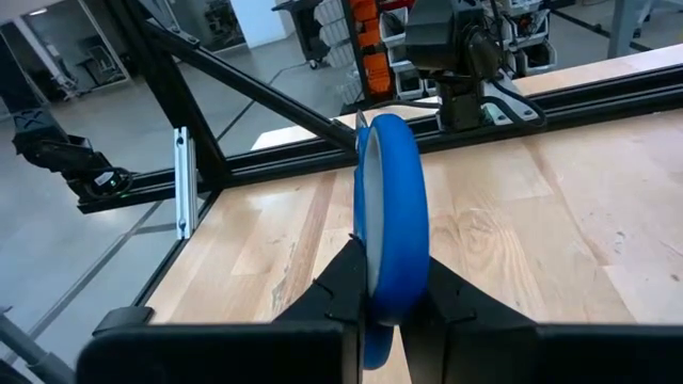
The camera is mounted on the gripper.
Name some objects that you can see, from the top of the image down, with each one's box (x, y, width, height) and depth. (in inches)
1. white plastic bin: [502, 11, 48, 39], 68.6 in
2. white plastic bin: [319, 19, 30, 28], 91.8 in
3. white plastic bin: [518, 41, 39, 35], 71.7 in
4. white plastic bin: [325, 43, 29, 25], 96.3 in
5. black office chair: [88, 45, 37, 38], 194.8 in
6. black office chair: [52, 57, 37, 44], 190.4 in
7. white plastic bin: [336, 66, 28, 39], 105.3 in

